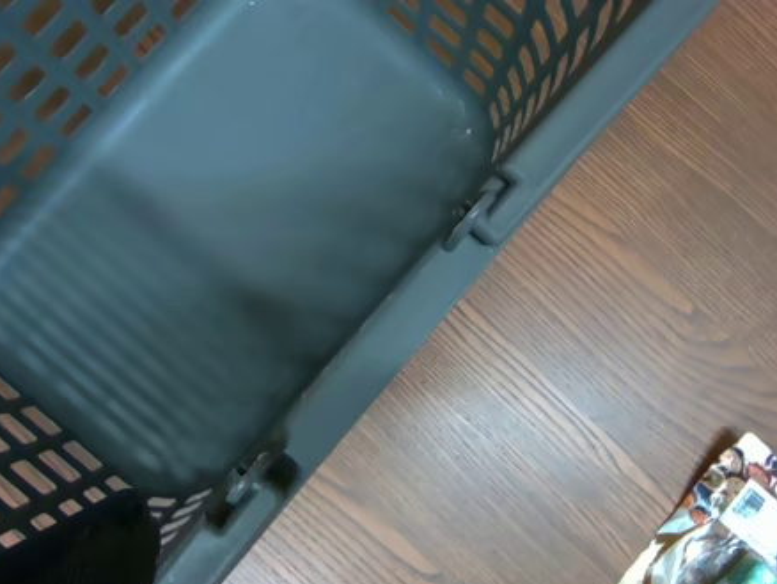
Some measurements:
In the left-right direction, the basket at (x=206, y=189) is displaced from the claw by 161 millimeters left.
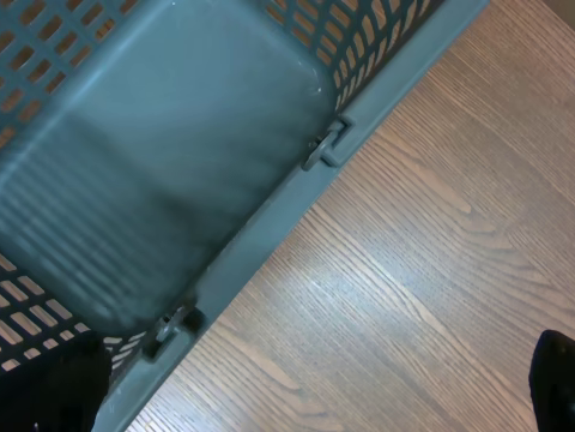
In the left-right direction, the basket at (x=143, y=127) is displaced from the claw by 176 millimeters left.
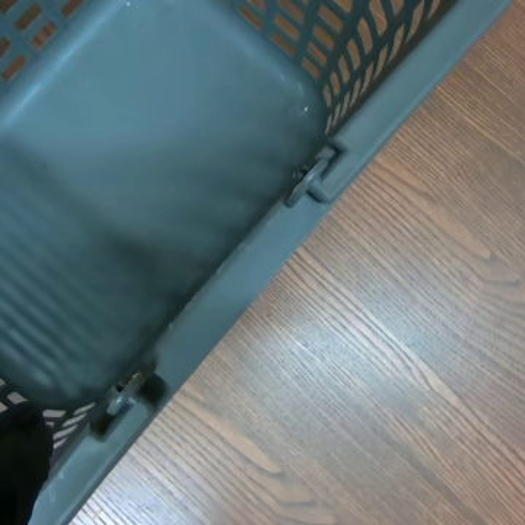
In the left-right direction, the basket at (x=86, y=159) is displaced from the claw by 180 millimeters left.
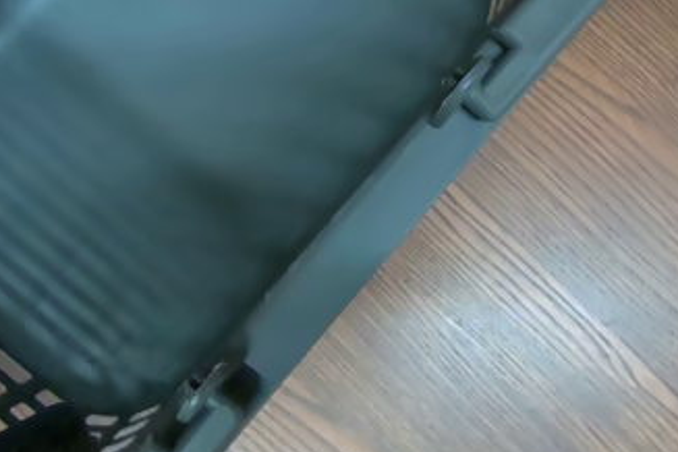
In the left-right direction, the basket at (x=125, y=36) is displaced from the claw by 194 millimeters left.
